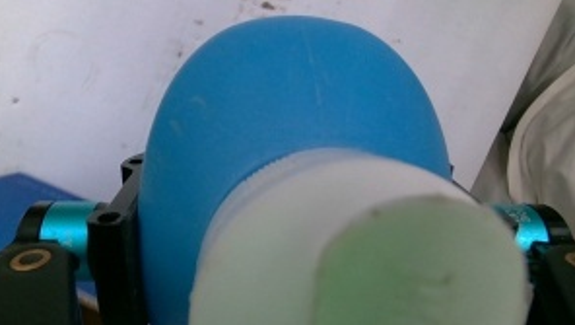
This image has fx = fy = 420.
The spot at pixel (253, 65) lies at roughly 85 millimeters from the camera.
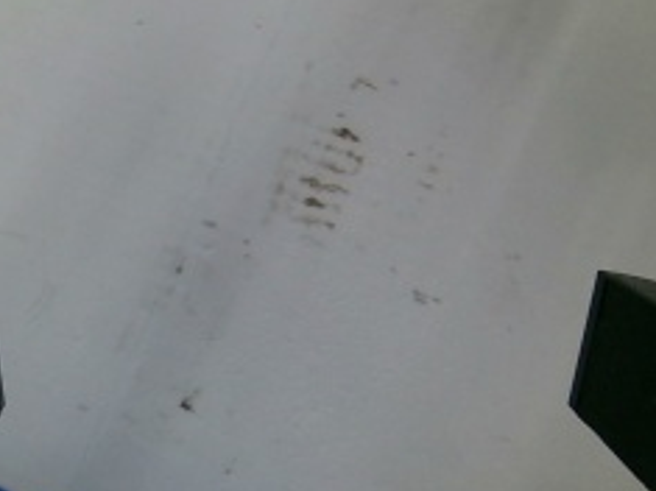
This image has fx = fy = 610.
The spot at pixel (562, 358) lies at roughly 362 millimeters from the camera.
